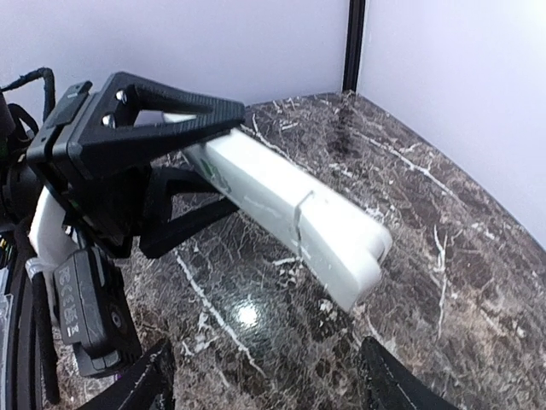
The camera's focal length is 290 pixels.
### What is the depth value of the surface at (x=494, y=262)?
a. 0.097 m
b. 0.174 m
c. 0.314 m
c. 0.314 m

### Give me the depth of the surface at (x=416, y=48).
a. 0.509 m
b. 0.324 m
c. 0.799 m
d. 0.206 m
a. 0.509 m

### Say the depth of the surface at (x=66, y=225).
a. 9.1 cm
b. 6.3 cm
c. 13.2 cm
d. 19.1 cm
c. 13.2 cm

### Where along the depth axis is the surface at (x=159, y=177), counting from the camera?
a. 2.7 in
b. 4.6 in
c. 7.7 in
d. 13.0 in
c. 7.7 in

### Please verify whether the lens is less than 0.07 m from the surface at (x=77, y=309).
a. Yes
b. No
b. No

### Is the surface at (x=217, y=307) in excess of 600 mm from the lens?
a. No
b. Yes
a. No

